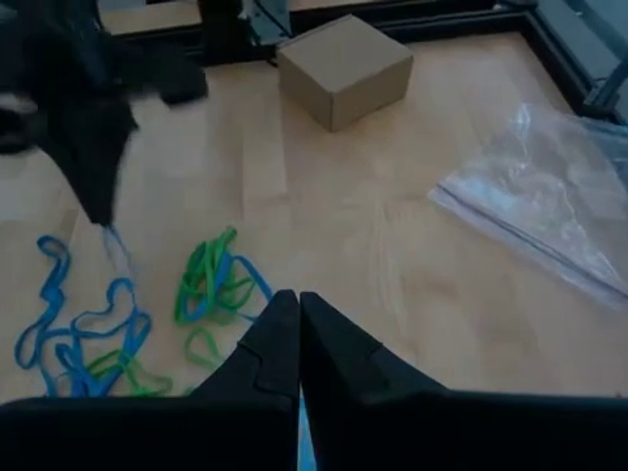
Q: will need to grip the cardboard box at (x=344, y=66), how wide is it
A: Around 126 mm.
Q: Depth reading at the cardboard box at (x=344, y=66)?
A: Around 436 mm.
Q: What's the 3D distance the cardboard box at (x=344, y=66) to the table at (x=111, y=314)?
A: Around 332 mm.
